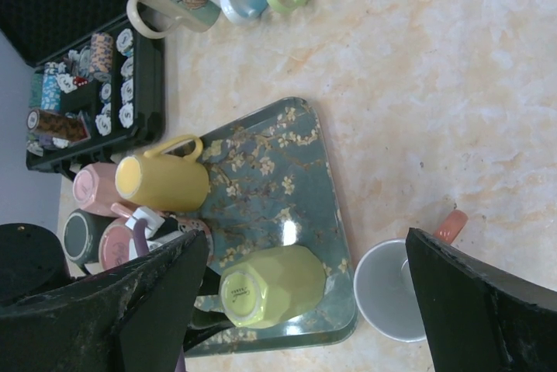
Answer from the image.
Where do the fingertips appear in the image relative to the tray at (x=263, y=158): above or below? below
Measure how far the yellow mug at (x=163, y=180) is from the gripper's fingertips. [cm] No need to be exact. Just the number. 35
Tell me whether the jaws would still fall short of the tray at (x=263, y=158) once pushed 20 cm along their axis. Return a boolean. true
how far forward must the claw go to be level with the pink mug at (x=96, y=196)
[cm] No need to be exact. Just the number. 20
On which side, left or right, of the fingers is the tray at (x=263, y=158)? left
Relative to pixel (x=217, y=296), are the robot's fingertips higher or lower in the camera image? higher
